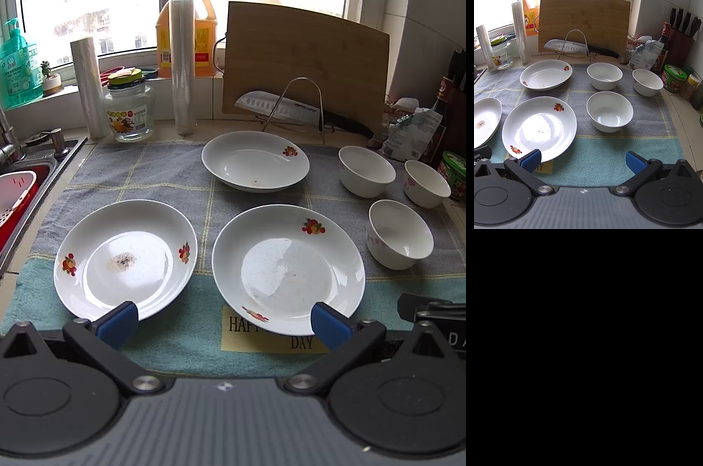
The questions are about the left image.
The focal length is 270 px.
The estimated depth of the checked towel at [170, 172] from the camera is 44 cm.
By my estimate, the cutting board at [304, 61] is 45 cm from the camera.
The vector from the checked towel at [170, 172] to the cutting board at [304, 61] has a length of 35 cm.
Out of the spot at pixel [321, 368] and the spot at pixel [236, 299], the one further from the camera is the spot at pixel [236, 299].
Along the optical axis, the spot at pixel [107, 49] is offset behind the spot at pixel [128, 98] by 10 cm.
